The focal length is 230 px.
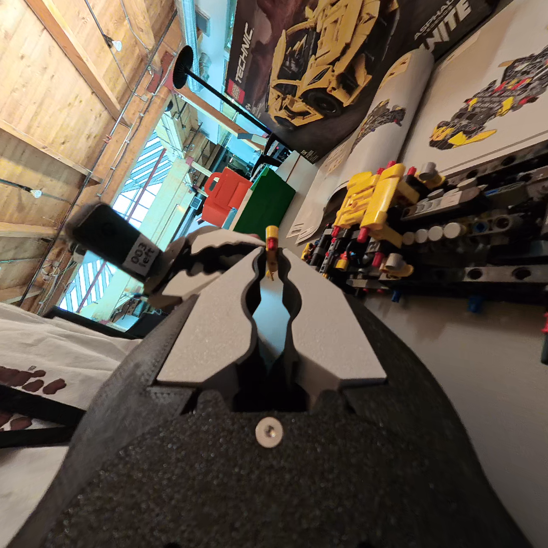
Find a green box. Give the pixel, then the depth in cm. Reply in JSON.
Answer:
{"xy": [267, 201], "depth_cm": 59.6}

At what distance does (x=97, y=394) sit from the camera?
0.199 feet

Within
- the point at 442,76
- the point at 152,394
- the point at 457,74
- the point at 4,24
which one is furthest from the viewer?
the point at 4,24

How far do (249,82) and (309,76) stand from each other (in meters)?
0.142

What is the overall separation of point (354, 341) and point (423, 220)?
3.89 inches

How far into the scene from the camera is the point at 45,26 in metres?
2.546

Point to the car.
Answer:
[385, 213]

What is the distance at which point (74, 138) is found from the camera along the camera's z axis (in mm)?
3760

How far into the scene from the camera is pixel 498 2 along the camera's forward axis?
232 millimetres

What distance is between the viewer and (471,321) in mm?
123

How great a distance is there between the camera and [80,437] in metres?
0.052

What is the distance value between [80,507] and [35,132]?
4.802m

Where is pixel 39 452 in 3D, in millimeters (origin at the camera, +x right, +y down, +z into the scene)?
(-205, 156, 201)

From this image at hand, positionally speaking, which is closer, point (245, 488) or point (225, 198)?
point (245, 488)

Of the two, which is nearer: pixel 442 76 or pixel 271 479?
pixel 271 479

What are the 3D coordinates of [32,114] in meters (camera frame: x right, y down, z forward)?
(-3.075, -2.031, 2.930)

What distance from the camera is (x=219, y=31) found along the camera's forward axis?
449.9 cm

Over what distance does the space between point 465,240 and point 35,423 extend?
1.228ft

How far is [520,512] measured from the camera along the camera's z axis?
8.2 centimetres
